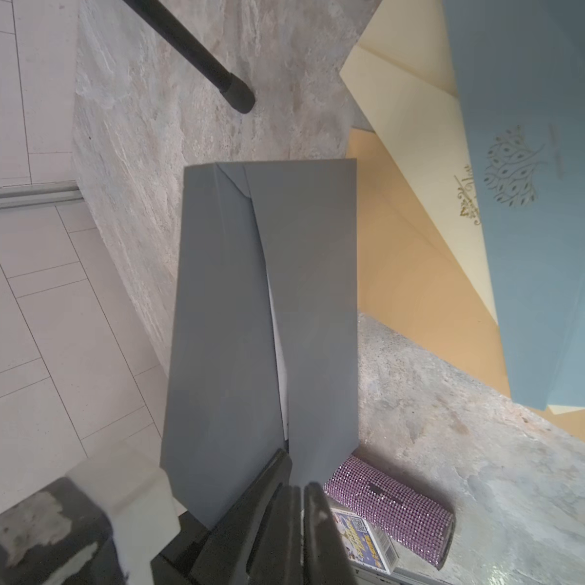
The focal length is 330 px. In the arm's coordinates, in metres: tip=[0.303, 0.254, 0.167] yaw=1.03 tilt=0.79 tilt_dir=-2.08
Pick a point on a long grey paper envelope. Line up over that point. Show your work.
Long grey paper envelope: pixel (266, 216)
Going straight down, the gripper lands at: (488, 312)
Gap right in the picture: about -0.081 m
Gap up in the picture: about 0.053 m
Picture right, in the arm's axes = (cos(yaw), sin(yaw)) = (cos(1.03), sin(1.03)) = (0.515, 0.857)
Picture up, in the arm's axes = (-sin(yaw), cos(yaw)) = (-0.857, 0.515)
Move = gap right * picture right + gap up * picture up = -0.081 * (0.515, 0.857) + 0.053 * (-0.857, 0.515) = (-0.087, -0.042) m
Target = tip + move = (0.303, 0.254) + (-0.087, -0.042) = (0.216, 0.212) m
Length of the move = sqrt((-0.087)^2 + (-0.042)^2) = 0.097 m
Already lined up (within 0.02 m)? 0.097 >= 0.02, so no
